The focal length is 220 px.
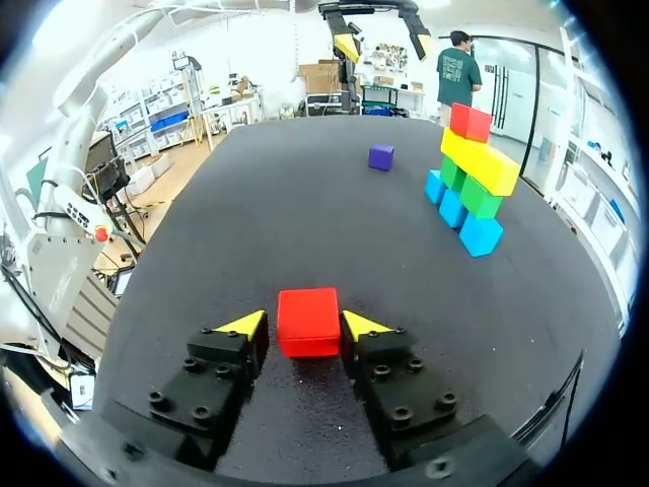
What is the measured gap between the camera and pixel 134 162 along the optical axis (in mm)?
2504

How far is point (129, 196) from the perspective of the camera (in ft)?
6.74

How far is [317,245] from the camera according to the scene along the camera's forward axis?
18.1 centimetres

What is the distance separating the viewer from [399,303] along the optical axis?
133 millimetres

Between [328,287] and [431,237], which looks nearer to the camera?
[328,287]

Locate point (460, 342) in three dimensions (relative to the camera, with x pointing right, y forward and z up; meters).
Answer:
(0.100, 0.103, -0.071)

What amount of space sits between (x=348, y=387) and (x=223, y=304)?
100 millimetres

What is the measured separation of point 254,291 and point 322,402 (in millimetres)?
90

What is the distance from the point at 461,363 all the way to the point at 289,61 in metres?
4.35

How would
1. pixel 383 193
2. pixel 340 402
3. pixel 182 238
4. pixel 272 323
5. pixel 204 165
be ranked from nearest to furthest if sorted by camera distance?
pixel 340 402 < pixel 272 323 < pixel 182 238 < pixel 383 193 < pixel 204 165

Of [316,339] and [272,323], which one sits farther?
[272,323]

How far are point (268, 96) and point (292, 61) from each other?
0.85 metres

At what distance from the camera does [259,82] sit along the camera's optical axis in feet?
10.29

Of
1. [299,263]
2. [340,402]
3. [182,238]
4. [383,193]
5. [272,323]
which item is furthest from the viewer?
[383,193]

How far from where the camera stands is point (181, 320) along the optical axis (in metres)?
0.13

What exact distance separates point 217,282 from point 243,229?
63 millimetres

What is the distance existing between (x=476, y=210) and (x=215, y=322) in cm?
22.6

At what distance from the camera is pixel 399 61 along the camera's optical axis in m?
3.10

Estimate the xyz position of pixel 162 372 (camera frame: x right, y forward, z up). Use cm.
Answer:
(-9.8, 9.5, -9.1)

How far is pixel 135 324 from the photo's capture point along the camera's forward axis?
12.0 cm

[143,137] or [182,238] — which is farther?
[143,137]

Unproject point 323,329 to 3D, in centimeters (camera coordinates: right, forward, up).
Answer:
(0.6, 9.4, -4.4)

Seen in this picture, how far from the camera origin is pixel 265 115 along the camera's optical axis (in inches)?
139.05
